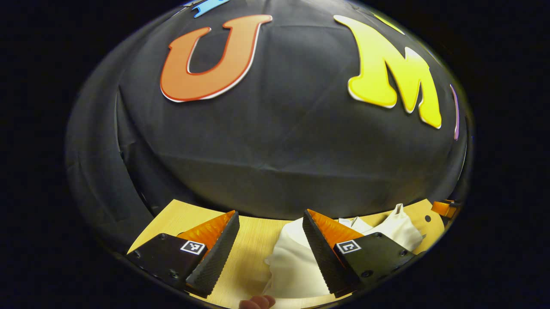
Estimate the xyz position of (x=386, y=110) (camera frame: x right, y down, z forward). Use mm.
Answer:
(217, -103, 184)

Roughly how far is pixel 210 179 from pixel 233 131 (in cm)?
14.6

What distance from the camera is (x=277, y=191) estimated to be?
0.290 meters

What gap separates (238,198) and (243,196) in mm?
19

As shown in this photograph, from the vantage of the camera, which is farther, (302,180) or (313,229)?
(302,180)

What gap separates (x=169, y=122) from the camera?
0.249 metres

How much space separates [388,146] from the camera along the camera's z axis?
0.210 m

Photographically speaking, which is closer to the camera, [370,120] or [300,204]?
[370,120]

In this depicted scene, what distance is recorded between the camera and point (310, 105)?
0.213 m

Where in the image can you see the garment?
[292, 265]

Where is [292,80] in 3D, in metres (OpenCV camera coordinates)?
(0.032, -0.151, 0.201)

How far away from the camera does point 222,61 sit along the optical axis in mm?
199

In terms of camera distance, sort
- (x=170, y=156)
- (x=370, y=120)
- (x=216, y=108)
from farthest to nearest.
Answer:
(x=170, y=156) > (x=216, y=108) > (x=370, y=120)

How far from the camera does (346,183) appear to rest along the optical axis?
0.261 meters

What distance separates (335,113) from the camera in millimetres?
209

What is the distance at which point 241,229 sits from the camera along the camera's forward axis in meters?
0.277

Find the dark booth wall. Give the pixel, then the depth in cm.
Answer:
(275, 141), 24.7 cm

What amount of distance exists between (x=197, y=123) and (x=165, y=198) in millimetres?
374

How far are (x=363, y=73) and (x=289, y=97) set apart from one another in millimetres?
157
